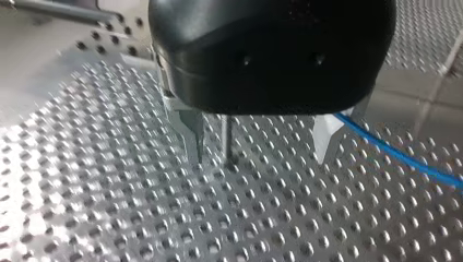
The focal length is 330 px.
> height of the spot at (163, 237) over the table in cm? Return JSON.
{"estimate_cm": 0}
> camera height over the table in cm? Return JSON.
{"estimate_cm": 21}
